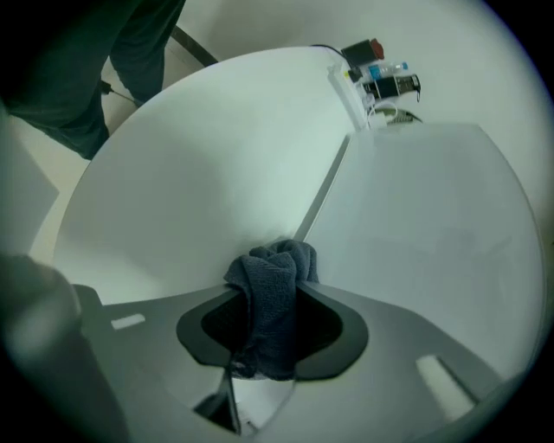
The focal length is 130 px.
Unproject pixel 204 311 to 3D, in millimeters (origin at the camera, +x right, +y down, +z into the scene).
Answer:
(-37, 49, 54)

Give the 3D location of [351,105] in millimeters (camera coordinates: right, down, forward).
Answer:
(181, -274, 232)

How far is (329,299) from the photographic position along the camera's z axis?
0.07m

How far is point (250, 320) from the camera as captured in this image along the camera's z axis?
80 mm

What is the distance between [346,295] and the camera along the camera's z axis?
0.07 meters

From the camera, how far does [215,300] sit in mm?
65

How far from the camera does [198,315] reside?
0.165 ft

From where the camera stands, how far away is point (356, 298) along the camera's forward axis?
2.57 inches

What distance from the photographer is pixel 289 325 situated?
8.0 centimetres

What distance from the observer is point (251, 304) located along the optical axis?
0.268 feet

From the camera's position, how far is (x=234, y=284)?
8.7cm
